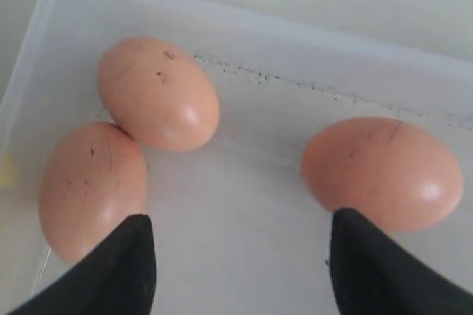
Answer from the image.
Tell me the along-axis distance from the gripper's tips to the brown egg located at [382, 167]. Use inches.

~1.5 in

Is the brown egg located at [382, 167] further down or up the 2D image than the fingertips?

up

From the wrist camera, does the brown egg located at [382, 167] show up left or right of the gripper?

right

